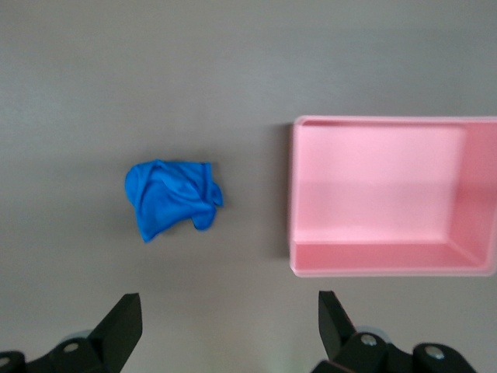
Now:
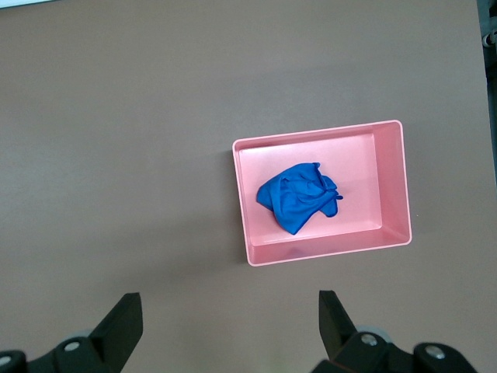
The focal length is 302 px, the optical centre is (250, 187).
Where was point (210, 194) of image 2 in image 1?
[250, 175]
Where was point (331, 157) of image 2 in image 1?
[405, 150]
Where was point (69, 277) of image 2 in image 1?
[72, 249]
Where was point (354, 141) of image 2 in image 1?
[438, 135]
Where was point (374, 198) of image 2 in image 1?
[445, 206]
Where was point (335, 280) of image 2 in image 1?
[377, 291]
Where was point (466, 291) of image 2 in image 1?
out of view
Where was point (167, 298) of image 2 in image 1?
[184, 287]
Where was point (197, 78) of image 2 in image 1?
[256, 21]
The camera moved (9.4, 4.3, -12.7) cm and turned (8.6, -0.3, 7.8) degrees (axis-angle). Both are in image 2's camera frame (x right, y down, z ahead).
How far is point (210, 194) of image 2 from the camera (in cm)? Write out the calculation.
In image 1: (250, 175)
Lens distortion: small
Without the rotation = (250, 175) rotated by (-8.6, 0.3, -7.8) degrees = (253, 220)
Parallax in x = 253 − 210 = 43 px
Pixels from centre = 253 − 250 = 3 px
Depth = (focal length × move right − pixels from centre × move ahead) / parallax = (302 × 9.4 − 3 × (-12.7)) / 43 = (2838.8 − (-38.1)) / 43 = 2876.9 / 43 = 66.9 cm
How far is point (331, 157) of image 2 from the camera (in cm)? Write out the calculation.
In image 1: (405, 150)
Lens distortion: small
Without the rotation = (405, 150) rotated by (-8.6, 0.3, -7.8) degrees = (402, 175)
Parallax in x = 402 − 331 = 71 px
Pixels from centre = 402 − 250 = 152 px
Depth = (focal length × move right − pixels from centre × move ahead) / parallax = (302 × 9.4 − 152 × (-12.7)) / 71 = (2838.8 − (-1930.4)) / 71 = 4769.2 / 71 = 67.2 cm
